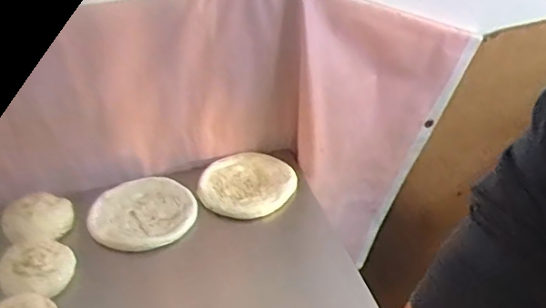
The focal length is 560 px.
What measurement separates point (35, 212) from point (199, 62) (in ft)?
0.884

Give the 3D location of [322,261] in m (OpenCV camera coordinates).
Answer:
(0.058, 0.126, 0.664)

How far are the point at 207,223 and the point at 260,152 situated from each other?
6.50 inches

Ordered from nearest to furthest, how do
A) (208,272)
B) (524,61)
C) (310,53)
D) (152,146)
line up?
(208,272) → (310,53) → (152,146) → (524,61)

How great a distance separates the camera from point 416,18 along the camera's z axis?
76.6 cm

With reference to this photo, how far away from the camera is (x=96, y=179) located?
781 millimetres

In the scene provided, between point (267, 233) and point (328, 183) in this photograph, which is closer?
point (267, 233)

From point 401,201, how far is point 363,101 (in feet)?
0.757

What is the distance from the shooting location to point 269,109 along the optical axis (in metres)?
0.745

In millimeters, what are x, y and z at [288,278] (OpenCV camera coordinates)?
(18, 143, 647)

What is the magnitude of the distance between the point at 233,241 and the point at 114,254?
0.142m

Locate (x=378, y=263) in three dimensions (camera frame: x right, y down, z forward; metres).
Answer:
(0.185, 0.193, 0.993)

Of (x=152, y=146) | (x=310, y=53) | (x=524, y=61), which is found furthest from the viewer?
(x=524, y=61)

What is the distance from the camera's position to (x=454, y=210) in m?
0.988

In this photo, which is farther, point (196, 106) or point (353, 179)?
point (353, 179)

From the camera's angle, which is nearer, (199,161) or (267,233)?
(267,233)

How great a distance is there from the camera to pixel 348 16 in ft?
2.338

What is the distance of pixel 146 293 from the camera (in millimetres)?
619

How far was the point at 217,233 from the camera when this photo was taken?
683mm

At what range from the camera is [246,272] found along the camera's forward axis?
646 mm

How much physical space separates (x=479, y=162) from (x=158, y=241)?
1.892 ft

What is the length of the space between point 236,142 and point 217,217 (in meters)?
0.130

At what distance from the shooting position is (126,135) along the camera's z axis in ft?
2.480
